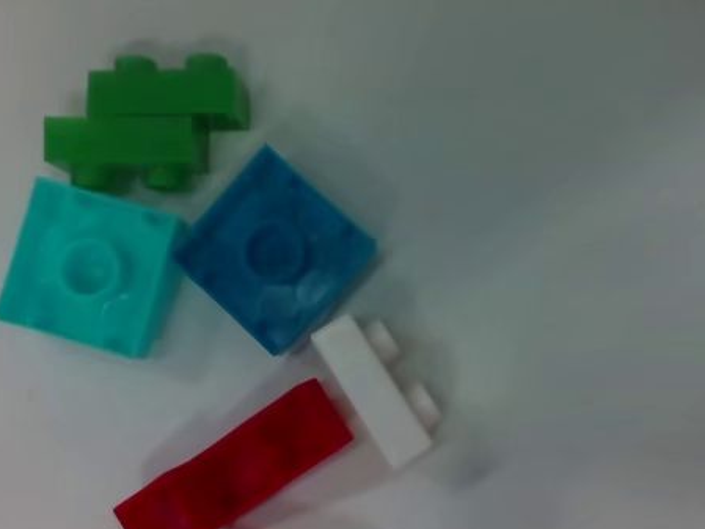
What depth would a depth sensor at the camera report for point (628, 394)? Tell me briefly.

From the viewpoint of this photo, point (628, 394) is 197 mm away.

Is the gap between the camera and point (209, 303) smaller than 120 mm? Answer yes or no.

no

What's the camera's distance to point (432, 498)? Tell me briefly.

In this image, the depth of point (432, 498) is roughly 197 mm.

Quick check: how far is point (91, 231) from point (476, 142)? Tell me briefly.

The distance from point (91, 231) to point (476, 142) is 84 mm.

